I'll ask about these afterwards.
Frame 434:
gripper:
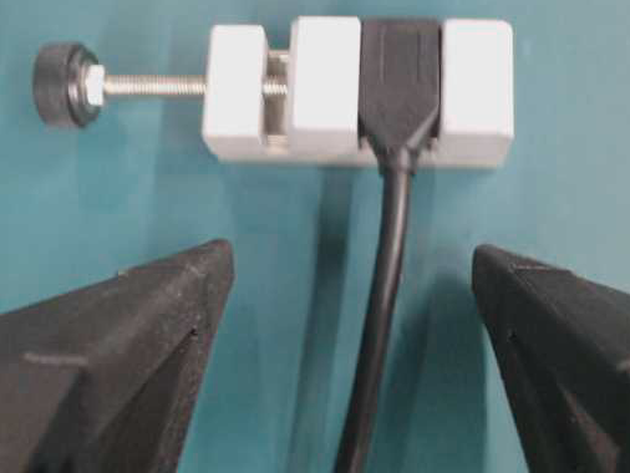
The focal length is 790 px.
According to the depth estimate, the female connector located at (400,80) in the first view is 6 inches from the camera.
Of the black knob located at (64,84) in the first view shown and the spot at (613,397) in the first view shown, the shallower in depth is the spot at (613,397) in the first view shown.
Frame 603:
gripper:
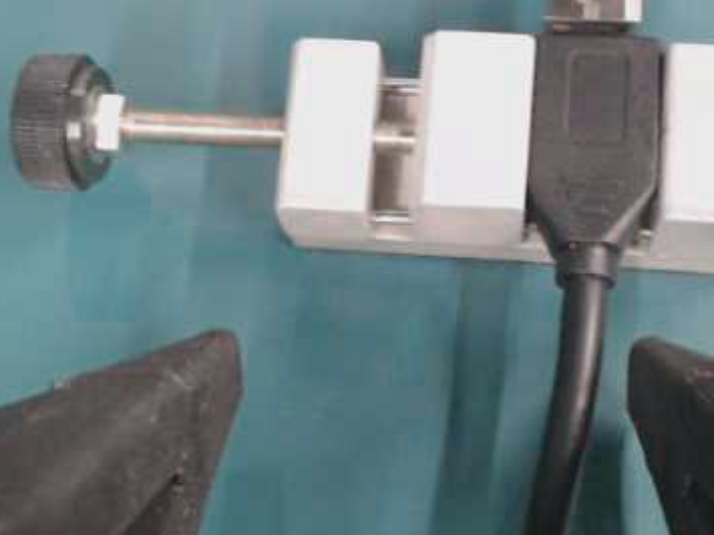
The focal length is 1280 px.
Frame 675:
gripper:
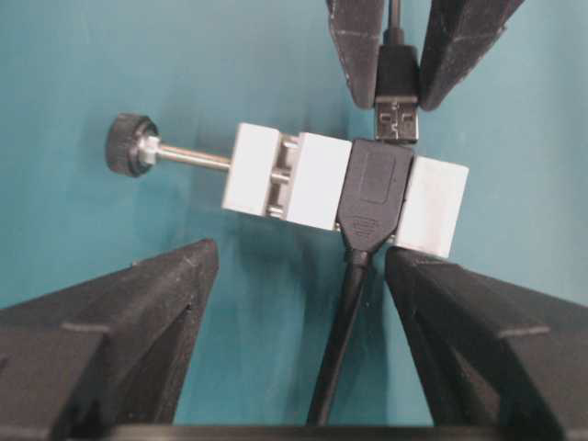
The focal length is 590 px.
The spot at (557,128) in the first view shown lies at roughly 7 inches from the camera.
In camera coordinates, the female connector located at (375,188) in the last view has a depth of 6 inches.
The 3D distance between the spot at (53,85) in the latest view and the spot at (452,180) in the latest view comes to 5 inches.
